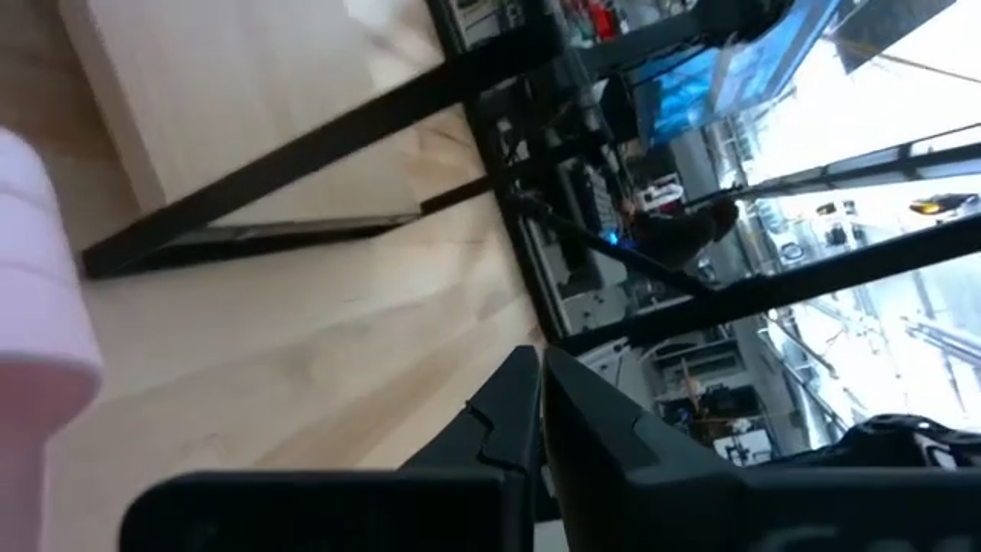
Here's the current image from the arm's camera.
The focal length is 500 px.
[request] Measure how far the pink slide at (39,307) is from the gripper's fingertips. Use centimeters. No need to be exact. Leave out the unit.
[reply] 12
